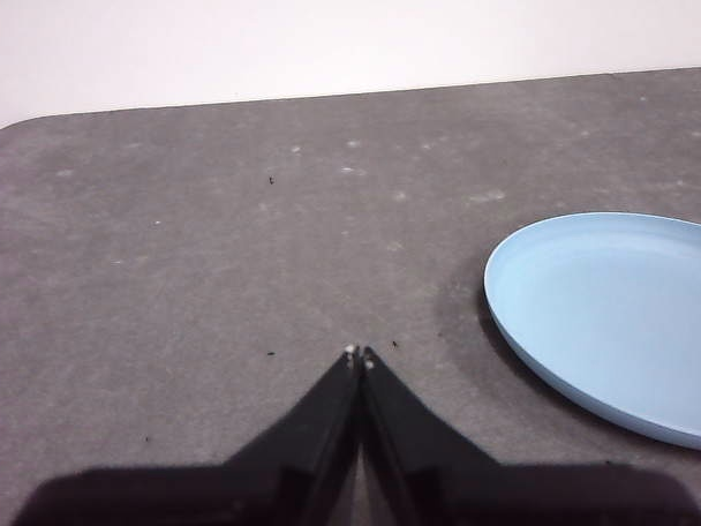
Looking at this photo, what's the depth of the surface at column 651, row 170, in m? Approximately 0.501 m.
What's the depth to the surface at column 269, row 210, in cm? Estimated at 45.7 cm.
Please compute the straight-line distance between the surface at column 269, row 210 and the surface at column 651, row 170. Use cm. Straight line: 36.6 cm.
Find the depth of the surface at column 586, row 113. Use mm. The camera is 642 mm from the surface at column 586, row 113.
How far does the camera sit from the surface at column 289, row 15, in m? Maybe 0.683 m.
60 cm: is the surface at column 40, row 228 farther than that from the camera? No
